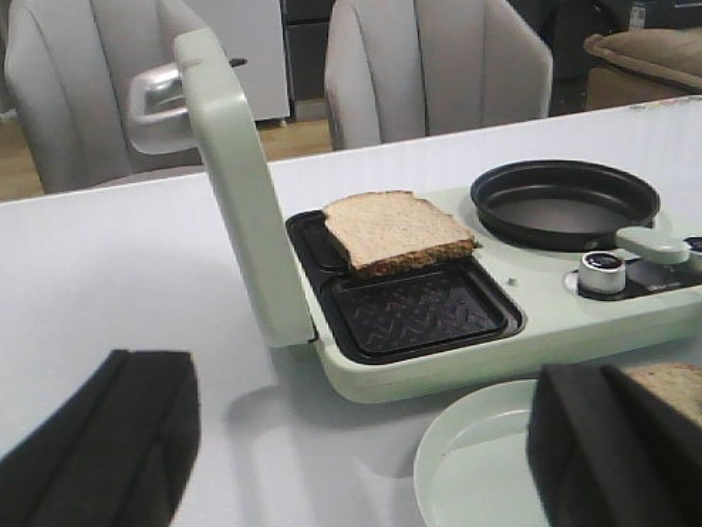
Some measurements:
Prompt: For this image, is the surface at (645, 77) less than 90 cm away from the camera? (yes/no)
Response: no

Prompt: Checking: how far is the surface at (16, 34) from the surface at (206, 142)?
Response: 138.1 cm

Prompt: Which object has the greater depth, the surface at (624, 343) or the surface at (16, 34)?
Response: the surface at (16, 34)

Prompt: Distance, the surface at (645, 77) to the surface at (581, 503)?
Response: 187.6 cm

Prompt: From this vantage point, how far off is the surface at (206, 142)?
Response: 34.3 cm

